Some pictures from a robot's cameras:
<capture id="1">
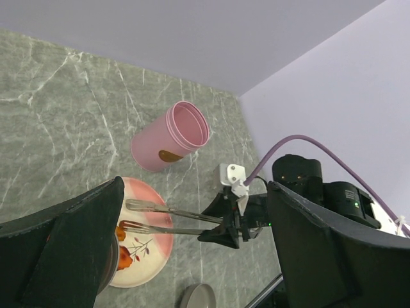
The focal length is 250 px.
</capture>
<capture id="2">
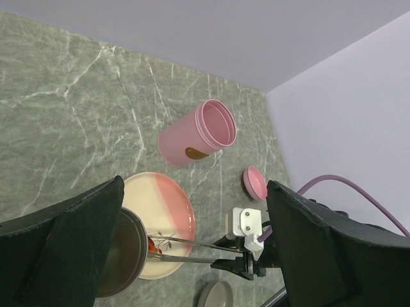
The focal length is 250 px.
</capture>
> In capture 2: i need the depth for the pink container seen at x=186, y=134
52.5 centimetres
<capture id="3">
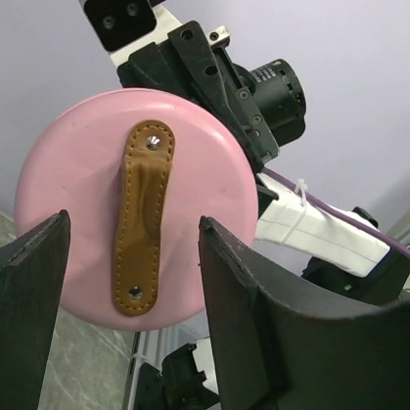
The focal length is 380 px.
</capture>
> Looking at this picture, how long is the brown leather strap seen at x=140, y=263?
8.3 centimetres
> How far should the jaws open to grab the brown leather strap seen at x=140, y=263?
1.7 centimetres
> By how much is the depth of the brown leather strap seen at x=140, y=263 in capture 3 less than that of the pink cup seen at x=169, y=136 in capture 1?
34.4 centimetres
